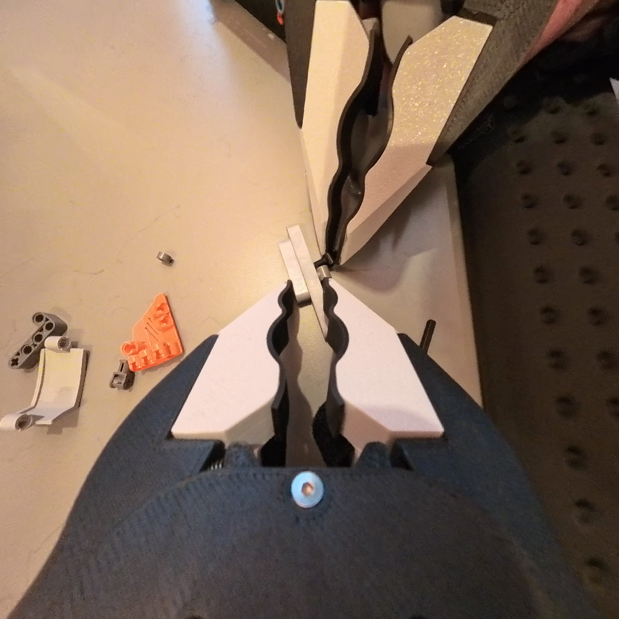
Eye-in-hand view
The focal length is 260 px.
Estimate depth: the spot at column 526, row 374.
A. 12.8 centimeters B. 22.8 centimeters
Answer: A.
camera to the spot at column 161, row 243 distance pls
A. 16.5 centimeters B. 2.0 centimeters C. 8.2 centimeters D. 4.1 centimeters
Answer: A.
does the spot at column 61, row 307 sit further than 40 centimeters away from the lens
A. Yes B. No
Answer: B.
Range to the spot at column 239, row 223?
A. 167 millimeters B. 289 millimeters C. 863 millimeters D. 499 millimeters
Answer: A.
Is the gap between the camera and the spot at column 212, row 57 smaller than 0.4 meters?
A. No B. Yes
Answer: B.
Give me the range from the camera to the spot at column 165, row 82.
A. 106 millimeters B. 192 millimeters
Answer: B.
